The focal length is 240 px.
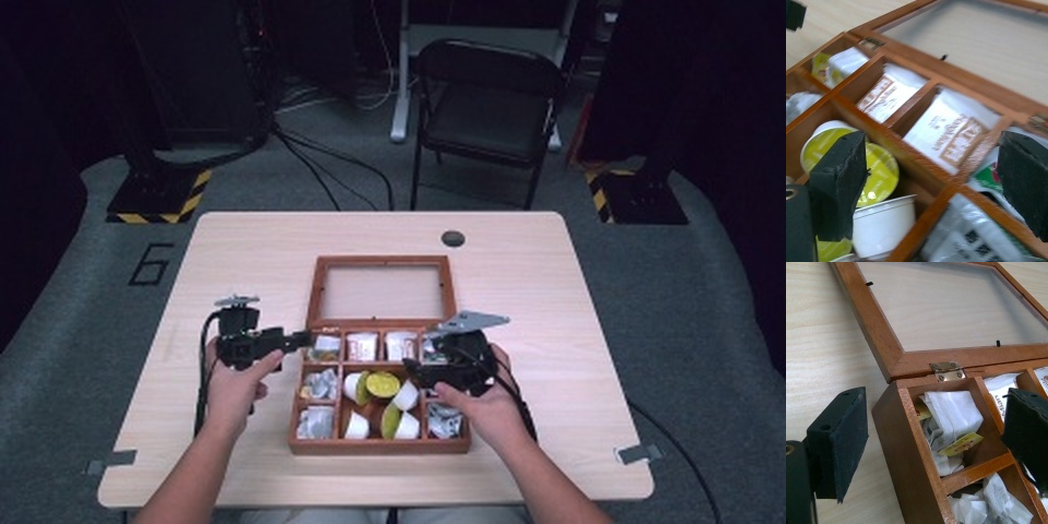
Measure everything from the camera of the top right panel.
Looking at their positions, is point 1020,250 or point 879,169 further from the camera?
point 879,169

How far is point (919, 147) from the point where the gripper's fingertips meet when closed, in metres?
0.056

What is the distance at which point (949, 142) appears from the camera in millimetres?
167

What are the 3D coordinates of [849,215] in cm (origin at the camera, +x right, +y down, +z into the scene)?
(-2.2, 2.7, 7.5)

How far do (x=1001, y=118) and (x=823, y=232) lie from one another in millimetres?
128

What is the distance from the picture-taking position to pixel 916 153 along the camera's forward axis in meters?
0.155

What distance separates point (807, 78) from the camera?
21.1 centimetres

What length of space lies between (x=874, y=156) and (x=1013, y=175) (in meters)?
0.101

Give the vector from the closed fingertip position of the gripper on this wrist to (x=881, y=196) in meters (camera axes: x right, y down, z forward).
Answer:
(-0.028, 0.033, 0.032)

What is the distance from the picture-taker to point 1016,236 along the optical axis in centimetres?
11.7

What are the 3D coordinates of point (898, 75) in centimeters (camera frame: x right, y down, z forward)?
(-1.6, -5.0, 21.4)

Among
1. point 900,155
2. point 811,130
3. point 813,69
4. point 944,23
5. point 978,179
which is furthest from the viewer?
point 944,23

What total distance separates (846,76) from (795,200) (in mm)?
172

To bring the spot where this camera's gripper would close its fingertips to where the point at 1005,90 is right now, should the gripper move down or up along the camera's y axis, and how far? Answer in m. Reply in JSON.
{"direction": "up", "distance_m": 0.037}

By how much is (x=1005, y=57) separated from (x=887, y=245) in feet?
0.753

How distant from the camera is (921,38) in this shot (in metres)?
0.304

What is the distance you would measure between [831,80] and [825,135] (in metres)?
0.082

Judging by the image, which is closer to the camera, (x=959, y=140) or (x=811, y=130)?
(x=959, y=140)

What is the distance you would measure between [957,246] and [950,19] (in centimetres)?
28.9

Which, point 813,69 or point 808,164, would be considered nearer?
point 808,164

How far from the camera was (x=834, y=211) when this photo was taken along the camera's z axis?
68 millimetres

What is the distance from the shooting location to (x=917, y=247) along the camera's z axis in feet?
0.413

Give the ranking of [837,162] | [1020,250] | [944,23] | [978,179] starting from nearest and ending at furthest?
[837,162] < [1020,250] < [978,179] < [944,23]

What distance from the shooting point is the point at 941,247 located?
0.126 metres

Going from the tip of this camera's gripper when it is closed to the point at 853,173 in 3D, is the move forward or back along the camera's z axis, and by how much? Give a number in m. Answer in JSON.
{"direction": "back", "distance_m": 0.034}

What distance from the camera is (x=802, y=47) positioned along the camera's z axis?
33.2cm

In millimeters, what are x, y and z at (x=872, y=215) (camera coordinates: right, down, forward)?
(-26, 49, 136)
